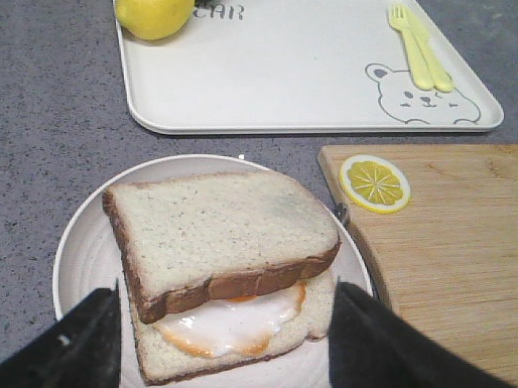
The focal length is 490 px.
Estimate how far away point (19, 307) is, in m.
0.297
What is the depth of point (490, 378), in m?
0.075
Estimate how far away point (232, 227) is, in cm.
31.0
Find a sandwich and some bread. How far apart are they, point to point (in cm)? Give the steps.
Sandwich: pixel (228, 253), depth ≈ 28.9 cm
Bread: pixel (210, 236), depth ≈ 29.9 cm
Gap in the image plane ≈ 1.4 cm
Depth gap = 29.9 − 28.9 = 1.0 cm
Straight-line distance = √(gap in the image plane² + depth gap²) = √(1.4² + 1.0²) = 1.7 cm
